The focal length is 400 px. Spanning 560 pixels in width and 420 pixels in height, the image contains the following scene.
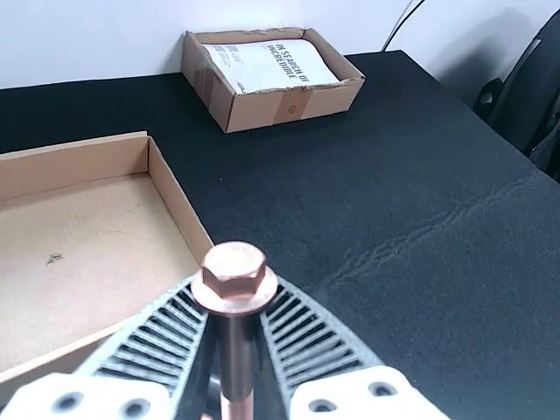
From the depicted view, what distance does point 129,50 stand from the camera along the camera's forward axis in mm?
399

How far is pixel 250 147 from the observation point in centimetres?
40.2

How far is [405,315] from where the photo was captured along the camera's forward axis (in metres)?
0.333

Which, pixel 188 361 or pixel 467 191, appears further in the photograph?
pixel 467 191

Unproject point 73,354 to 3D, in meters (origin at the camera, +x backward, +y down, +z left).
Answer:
(-0.199, 0.075, 0.099)

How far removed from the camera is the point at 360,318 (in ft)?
1.037

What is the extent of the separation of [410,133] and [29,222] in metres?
0.437

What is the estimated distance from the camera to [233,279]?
9.7 centimetres

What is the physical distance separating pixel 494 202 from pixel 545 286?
11.0 cm

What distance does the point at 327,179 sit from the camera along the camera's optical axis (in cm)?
40.7

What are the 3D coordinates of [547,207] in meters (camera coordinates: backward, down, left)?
(-0.510, 0.005, -0.354)

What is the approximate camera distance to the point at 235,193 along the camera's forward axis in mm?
357

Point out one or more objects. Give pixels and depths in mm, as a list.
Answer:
- copper bolt (234, 278): 97 mm

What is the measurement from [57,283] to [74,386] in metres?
0.217

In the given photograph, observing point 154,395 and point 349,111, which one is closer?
point 154,395

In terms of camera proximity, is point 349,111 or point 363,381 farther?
point 349,111

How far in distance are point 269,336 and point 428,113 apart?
55.0 cm

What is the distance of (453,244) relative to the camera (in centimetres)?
40.9
